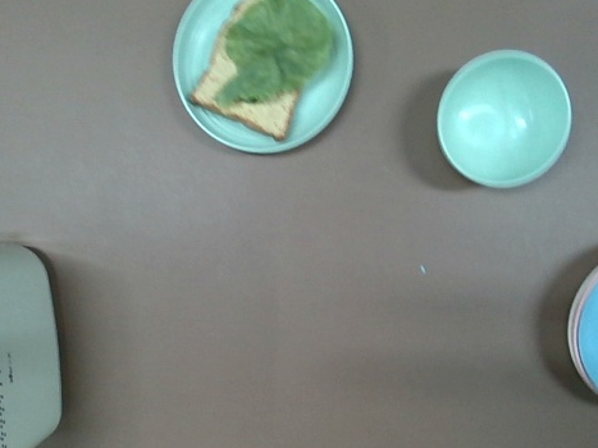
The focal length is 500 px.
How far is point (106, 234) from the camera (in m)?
0.607
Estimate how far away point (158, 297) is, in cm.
61.2
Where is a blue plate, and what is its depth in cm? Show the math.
Pixel: (206, 14)
Opposite edges: (173, 68), (352, 68)
Size in the image = 352 - 173 = 179 px
True size: about 20.1 cm
Depth = focal length * true size / size in the image = 500 * 20.1 / 179 = 56.1 cm
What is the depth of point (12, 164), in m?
0.604
